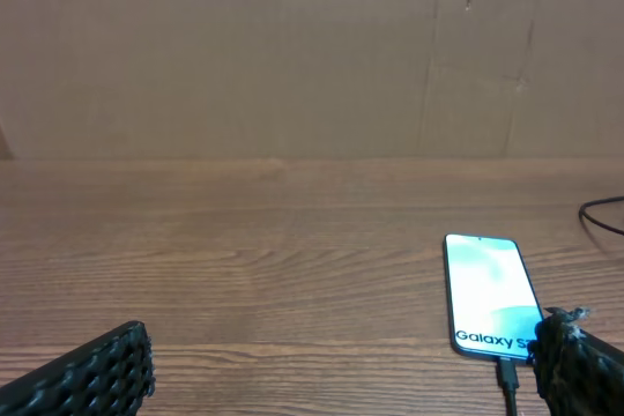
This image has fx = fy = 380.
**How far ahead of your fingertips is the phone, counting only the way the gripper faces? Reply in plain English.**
I'd say 18.9 centimeters.

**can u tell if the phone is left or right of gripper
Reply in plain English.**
Pretty sure it's right.

